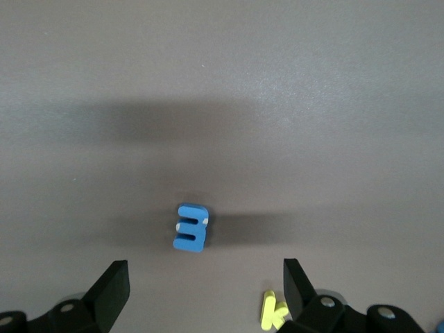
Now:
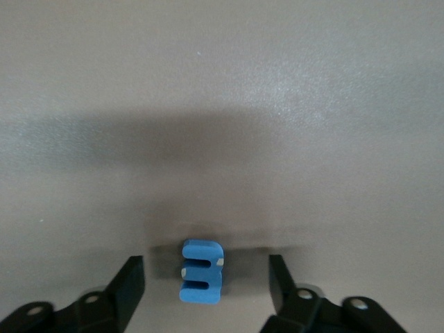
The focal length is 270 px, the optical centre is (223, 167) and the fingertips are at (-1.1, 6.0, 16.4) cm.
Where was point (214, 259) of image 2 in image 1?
[201, 218]
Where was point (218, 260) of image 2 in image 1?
[204, 219]
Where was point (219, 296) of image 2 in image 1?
[202, 246]
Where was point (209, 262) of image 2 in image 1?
[197, 220]
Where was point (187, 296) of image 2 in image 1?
[179, 244]
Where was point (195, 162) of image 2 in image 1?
[195, 145]
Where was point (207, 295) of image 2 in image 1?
[193, 244]
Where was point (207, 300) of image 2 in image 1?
[193, 249]
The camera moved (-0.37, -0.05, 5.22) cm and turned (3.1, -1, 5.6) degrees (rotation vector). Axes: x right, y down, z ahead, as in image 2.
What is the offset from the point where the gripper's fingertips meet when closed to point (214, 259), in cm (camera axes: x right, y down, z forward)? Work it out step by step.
Same point in image 1: (201, 218)
Lens distortion: small
Without the rotation = (201, 218) rotated by (-3.1, 1, -5.6) degrees = (211, 235)
Shift in y = 235 - 259 = -24 px
Pixels from centre = 235 - 167 = 68 px
Depth = (focal length * move down - pixels from centre * move ahead) / shift = (270 * (-0.05) - 68 * 5.22) / (-24) = (-13.5 - 354.96) / (-24) = -368.46 / (-24) = 15.4 cm
Right of the camera = (x - centre x) * depth / focal length = (214 - 223) * 15.4 / 270 = -0.5 cm
Down from the camera = (y - centre y) * depth / focal length = (259 - 167) * 15.4 / 270 = 5.2 cm
Offset = (right, down, depth) - fingertips = (-0.5, 5.2, 15.4) - (-1.1, 6.0, 16.4) = (0.6, -0.8, -1.0) cm
Would the fingertips close on that exact spot? yes
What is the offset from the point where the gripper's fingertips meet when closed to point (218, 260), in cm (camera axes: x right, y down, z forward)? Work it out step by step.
Same point in image 1: (204, 219)
Lens distortion: small
Without the rotation = (204, 219) rotated by (-3.1, 1, -5.6) degrees = (214, 236)
Shift in y = 236 - 260 = -24 px
Pixels from centre = 236 - 167 = 69 px
Depth = (focal length * move down - pixels from centre * move ahead) / shift = (270 * (-0.05) - 69 * 5.22) / (-24) = (-13.5 - 360.18) / (-24) = -373.68 / (-24) = 15.6 cm
Right of the camera = (x - centre x) * depth / focal length = (218 - 223) * 15.6 / 270 = -0.3 cm
Down from the camera = (y - centre y) * depth / focal length = (260 - 167) * 15.6 / 270 = 5.4 cm
Offset = (right, down, depth) - fingertips = (-0.3, 5.4, 15.6) - (-1.1, 6.0, 16.4) = (0.8, -0.6, -0.8) cm
Would the fingertips close on that exact spot? yes
